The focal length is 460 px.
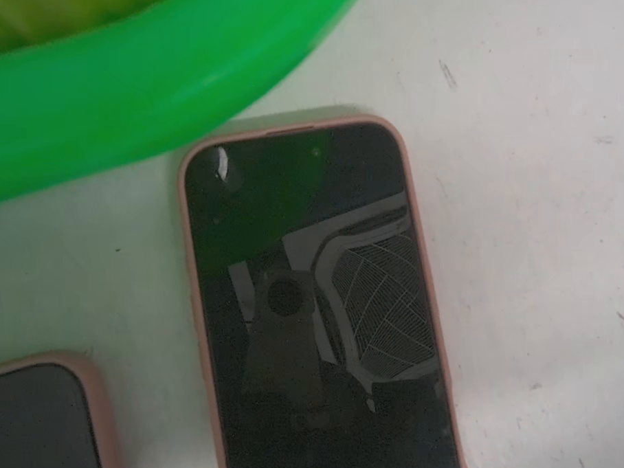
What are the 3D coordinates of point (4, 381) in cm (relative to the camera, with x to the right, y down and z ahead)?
(-8.6, 3.8, 12.9)

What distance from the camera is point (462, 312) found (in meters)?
0.163

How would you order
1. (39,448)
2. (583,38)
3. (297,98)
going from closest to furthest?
(39,448)
(297,98)
(583,38)

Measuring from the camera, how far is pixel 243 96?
8.5cm

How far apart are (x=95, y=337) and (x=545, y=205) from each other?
0.160 m

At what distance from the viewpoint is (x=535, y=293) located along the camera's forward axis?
169 mm

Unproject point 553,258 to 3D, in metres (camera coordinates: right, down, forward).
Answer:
(0.087, 0.007, 0.171)

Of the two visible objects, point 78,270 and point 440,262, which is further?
point 440,262

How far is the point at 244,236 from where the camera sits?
0.143 m

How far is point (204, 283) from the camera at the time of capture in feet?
0.461

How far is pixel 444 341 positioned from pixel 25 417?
0.424 ft

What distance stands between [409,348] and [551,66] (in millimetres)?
116

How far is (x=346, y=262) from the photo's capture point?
148mm

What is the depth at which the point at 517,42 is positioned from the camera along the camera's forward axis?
6.93 inches

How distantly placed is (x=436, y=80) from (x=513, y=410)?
112 millimetres

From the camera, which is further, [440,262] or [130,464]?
[440,262]

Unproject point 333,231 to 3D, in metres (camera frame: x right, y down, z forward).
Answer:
(0.007, -0.001, 0.148)

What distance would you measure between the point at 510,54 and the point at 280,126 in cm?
9.5

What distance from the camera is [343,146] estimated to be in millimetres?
150

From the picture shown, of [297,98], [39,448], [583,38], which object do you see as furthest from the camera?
[583,38]

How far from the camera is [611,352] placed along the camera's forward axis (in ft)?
0.564

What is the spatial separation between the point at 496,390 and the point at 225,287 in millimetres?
99

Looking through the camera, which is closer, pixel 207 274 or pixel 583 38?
pixel 207 274
